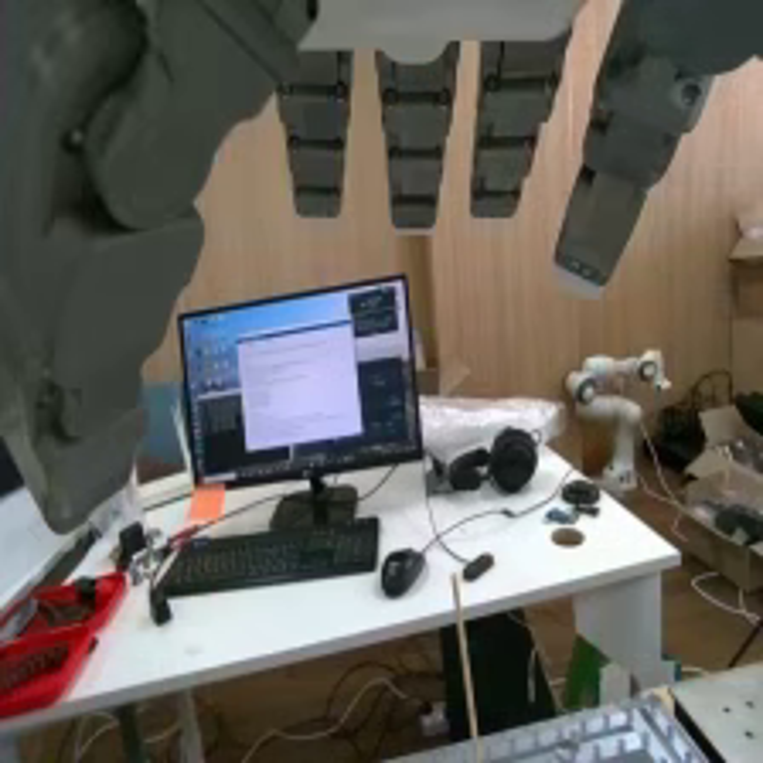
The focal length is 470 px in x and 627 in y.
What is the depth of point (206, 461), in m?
1.089
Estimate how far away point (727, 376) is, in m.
3.028
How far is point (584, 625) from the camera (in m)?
0.836
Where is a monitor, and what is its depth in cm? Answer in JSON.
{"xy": [311, 386], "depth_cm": 107.7}
